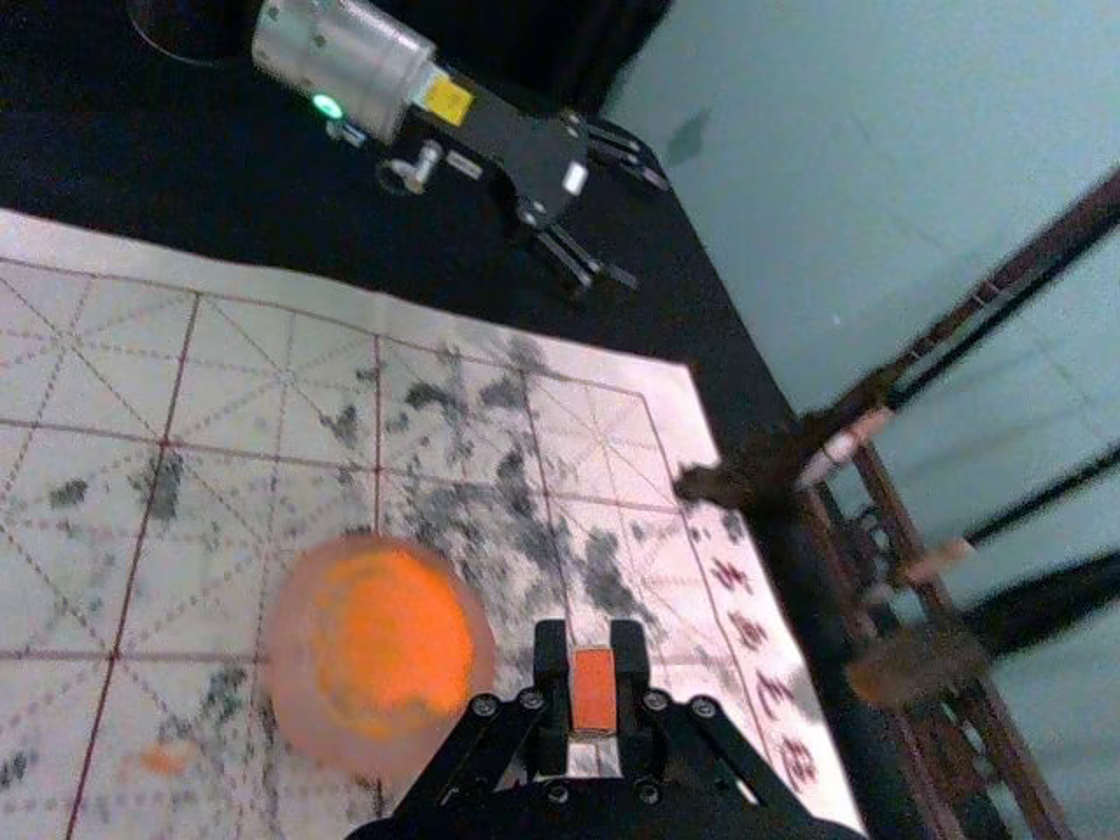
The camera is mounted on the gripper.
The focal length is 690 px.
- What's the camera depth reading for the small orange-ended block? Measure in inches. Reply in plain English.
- From the viewpoint of this photo, the small orange-ended block is 6 in away.
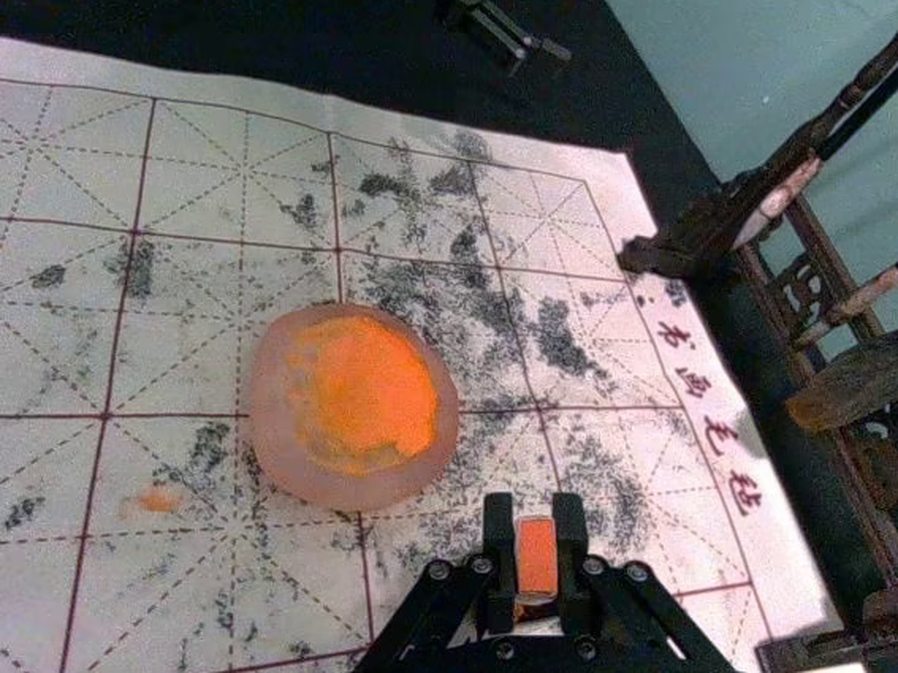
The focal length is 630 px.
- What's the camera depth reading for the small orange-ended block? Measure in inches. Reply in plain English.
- From the viewpoint of this photo, the small orange-ended block is 6 in away.
